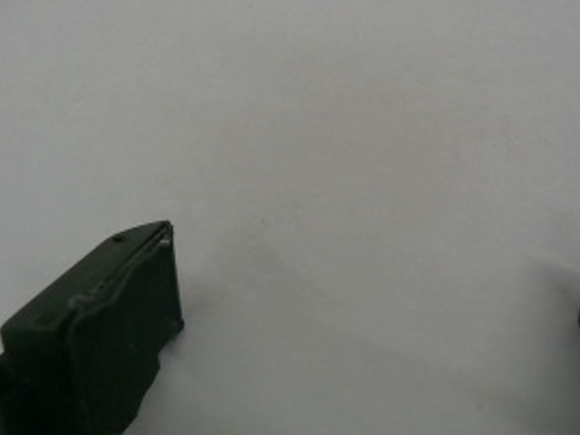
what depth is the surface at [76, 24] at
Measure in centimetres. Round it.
15 centimeters
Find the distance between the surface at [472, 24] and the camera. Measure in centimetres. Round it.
14 centimeters
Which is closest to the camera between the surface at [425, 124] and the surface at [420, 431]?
the surface at [420, 431]
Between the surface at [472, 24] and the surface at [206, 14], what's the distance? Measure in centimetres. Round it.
8 centimeters
